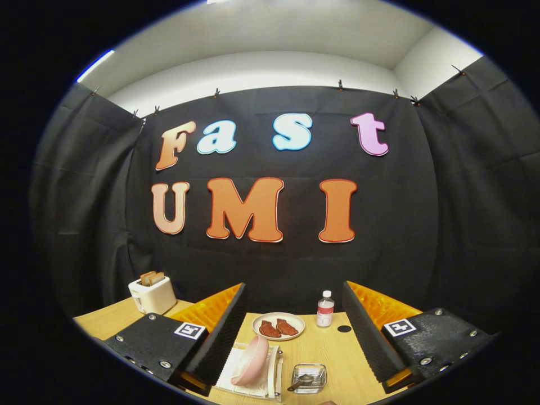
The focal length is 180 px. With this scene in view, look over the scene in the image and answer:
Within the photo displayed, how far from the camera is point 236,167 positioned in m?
0.83

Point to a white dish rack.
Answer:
(272,376)

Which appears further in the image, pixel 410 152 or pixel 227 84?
pixel 227 84

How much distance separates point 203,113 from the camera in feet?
3.06

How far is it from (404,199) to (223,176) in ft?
2.75

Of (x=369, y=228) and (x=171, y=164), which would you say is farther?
(x=171, y=164)

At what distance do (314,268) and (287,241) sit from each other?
0.568 ft

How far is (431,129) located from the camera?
24.66 inches

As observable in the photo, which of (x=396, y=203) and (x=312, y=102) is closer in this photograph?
(x=396, y=203)

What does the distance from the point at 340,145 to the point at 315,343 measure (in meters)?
0.91

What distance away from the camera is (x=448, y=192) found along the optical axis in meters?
0.56

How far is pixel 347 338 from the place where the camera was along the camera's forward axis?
0.42 meters

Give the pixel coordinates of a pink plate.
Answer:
(250, 360)

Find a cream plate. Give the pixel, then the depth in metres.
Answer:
(278,325), 0.536 metres

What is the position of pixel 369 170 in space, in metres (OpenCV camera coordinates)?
(0.431, -0.165, 0.711)

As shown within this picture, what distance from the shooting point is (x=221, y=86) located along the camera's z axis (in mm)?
1011

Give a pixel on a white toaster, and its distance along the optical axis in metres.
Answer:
[152,293], 0.508 metres

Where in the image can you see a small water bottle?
[325, 309]

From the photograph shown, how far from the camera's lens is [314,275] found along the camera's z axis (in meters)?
0.69

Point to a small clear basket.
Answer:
(309, 377)

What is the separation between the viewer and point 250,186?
801mm

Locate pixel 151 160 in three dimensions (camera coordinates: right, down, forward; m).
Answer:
(-0.767, -0.312, 0.971)

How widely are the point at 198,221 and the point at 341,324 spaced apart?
2.635 ft
